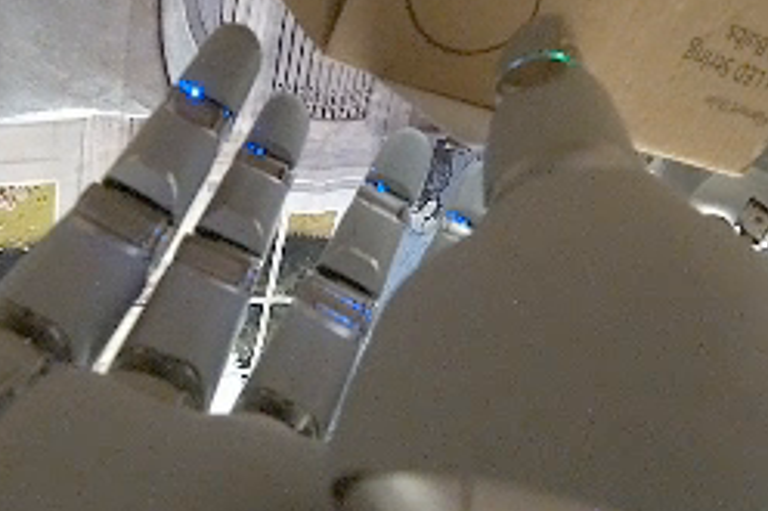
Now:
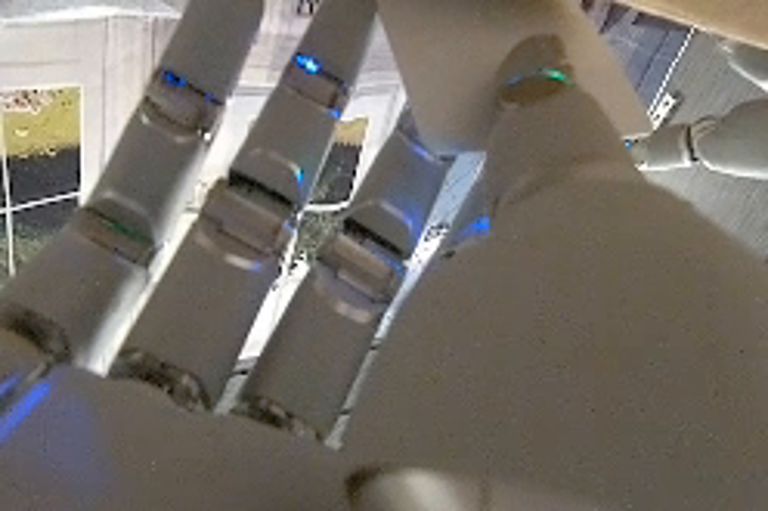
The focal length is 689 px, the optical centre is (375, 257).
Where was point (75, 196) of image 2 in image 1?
hidden
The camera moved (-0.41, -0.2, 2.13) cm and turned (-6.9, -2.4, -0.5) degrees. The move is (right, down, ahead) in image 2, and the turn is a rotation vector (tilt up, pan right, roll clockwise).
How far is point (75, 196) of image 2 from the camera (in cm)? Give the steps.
Same point in image 1: hidden, so can't triangulate
Depth ≈ 75.5 cm
